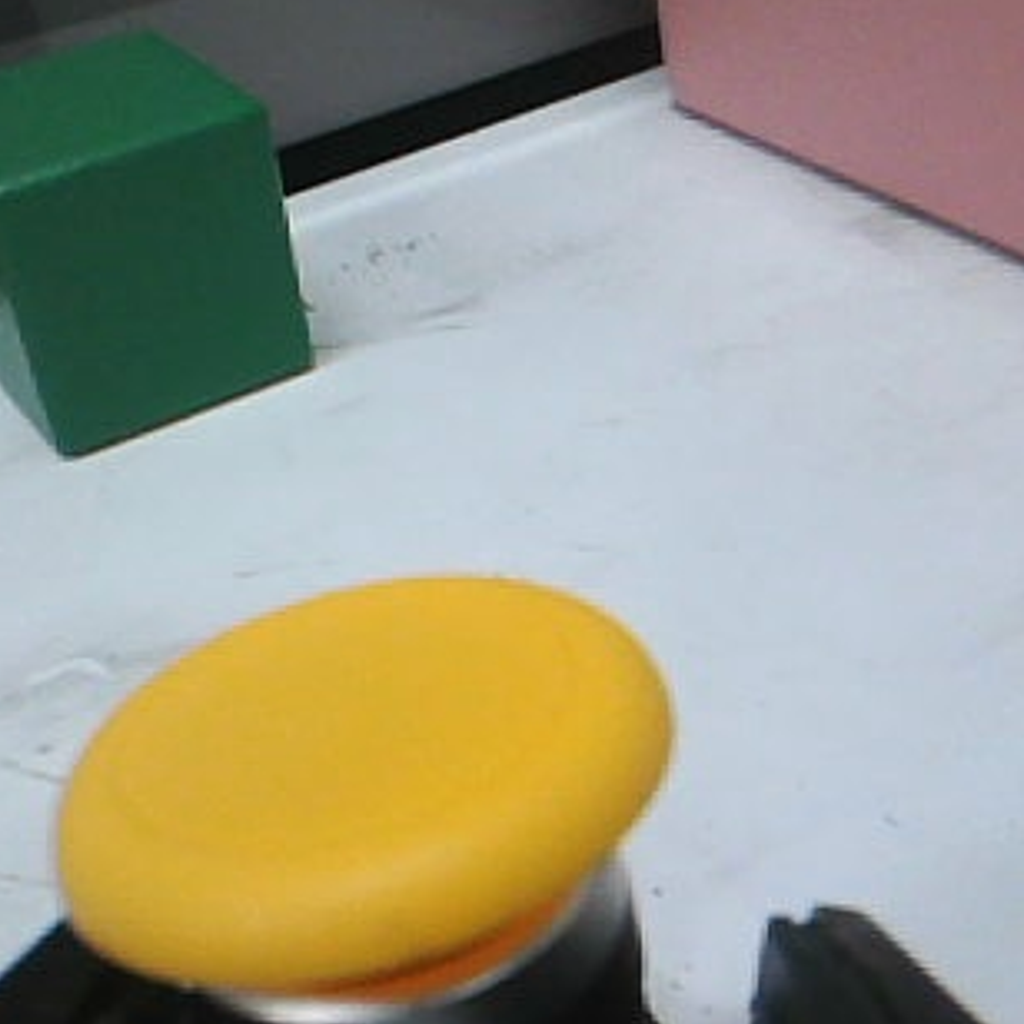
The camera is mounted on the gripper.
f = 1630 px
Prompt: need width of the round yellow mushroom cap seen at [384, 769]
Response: 0.039 m

